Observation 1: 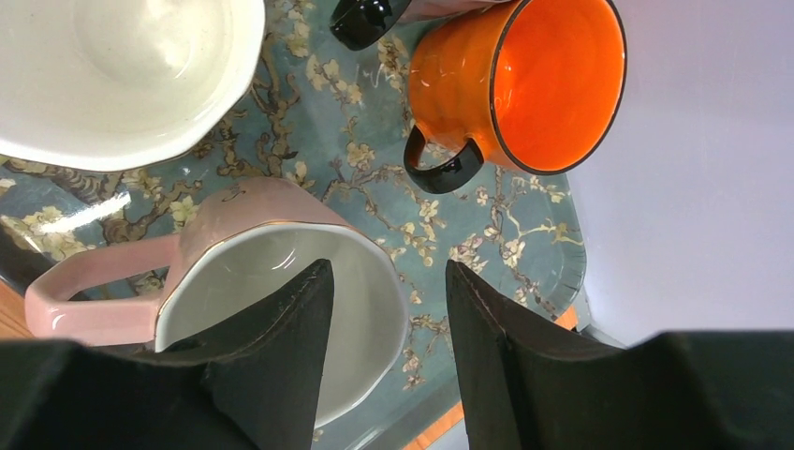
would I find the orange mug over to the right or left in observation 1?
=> Right
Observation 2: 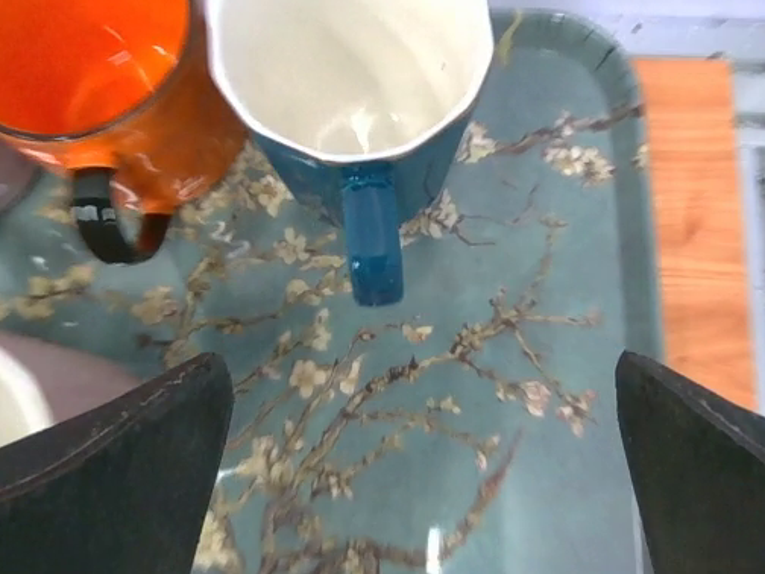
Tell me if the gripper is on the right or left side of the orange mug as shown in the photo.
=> Right
